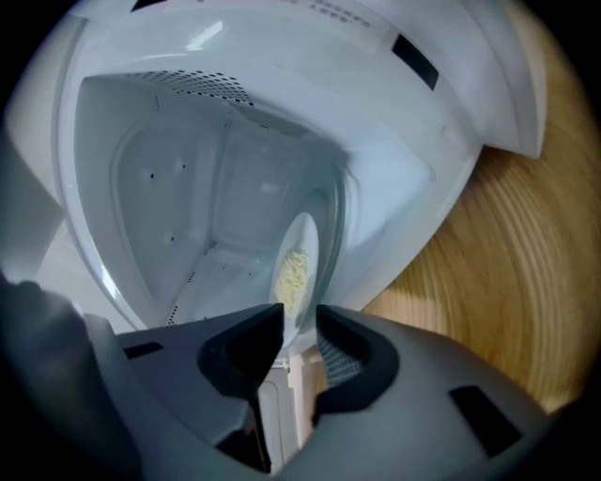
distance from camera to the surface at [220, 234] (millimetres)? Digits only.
322
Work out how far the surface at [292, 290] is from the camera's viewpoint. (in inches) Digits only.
4.9
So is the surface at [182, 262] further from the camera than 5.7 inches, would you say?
yes
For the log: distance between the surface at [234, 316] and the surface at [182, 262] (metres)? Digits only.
0.247
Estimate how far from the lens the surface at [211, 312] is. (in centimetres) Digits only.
20.6
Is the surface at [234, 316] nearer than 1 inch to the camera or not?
no
